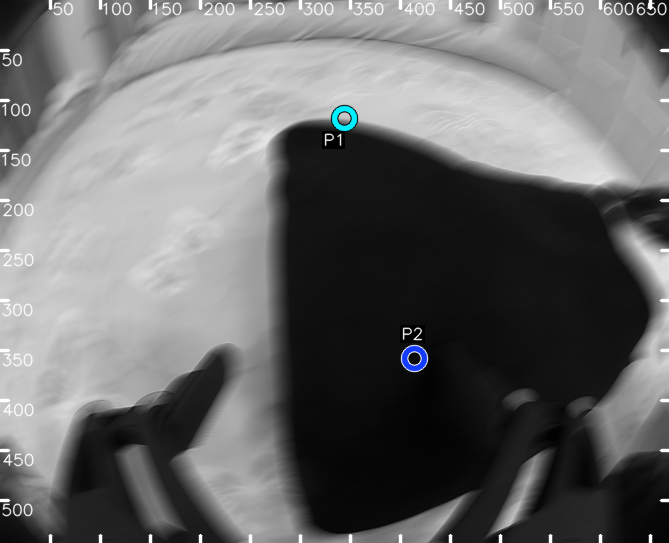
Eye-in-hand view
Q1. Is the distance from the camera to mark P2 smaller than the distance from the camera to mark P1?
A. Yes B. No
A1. A

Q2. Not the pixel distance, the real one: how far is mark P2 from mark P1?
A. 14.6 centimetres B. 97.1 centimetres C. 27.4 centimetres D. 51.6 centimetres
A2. C

